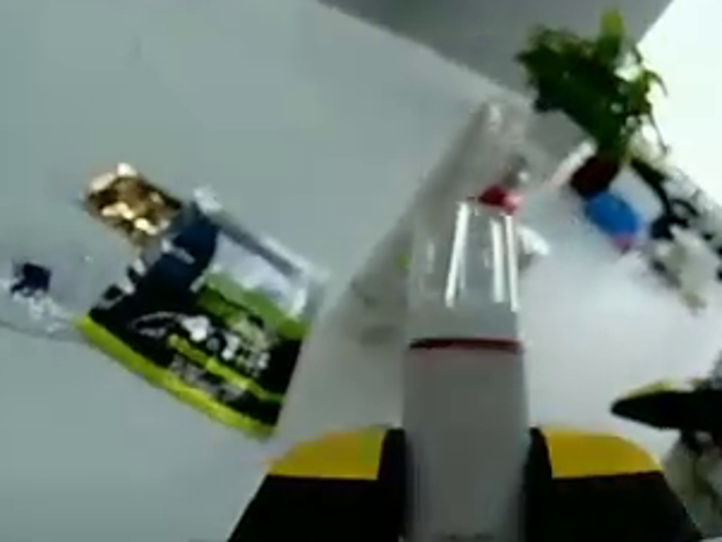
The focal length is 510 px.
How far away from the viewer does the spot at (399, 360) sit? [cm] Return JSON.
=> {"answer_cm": 36.0}
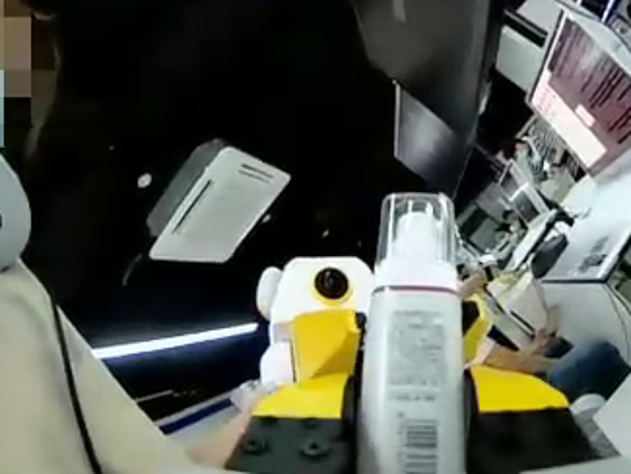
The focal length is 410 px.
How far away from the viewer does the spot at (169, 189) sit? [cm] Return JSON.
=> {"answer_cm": 262.5}
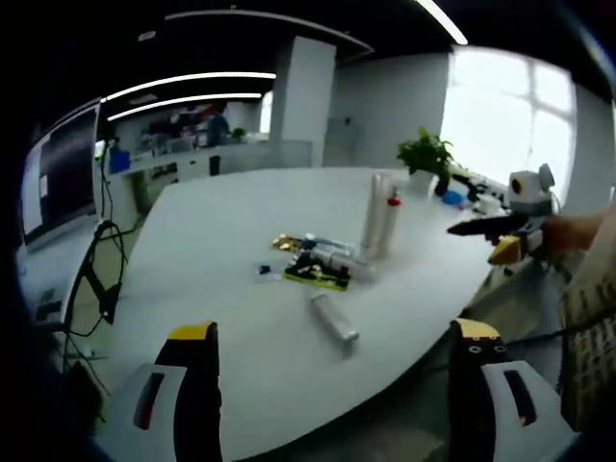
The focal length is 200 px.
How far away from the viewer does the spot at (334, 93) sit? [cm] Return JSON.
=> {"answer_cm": 312.2}
